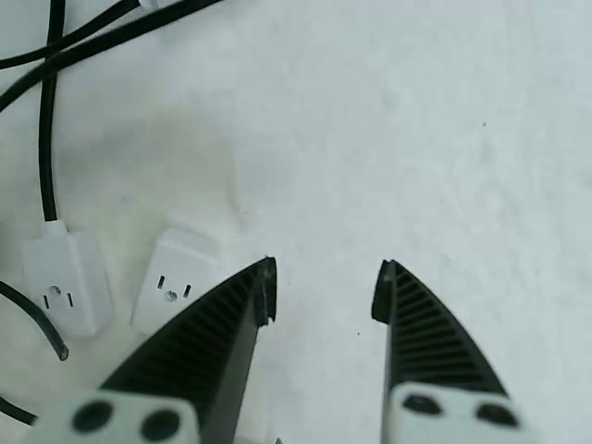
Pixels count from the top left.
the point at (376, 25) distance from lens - 0.169 meters
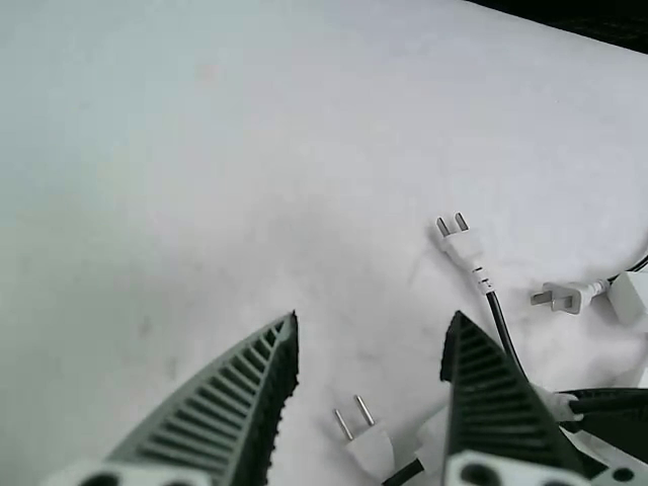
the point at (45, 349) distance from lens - 0.210 meters
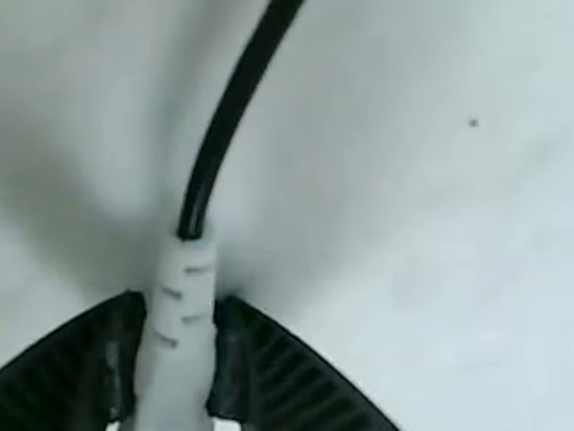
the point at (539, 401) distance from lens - 0.122 meters
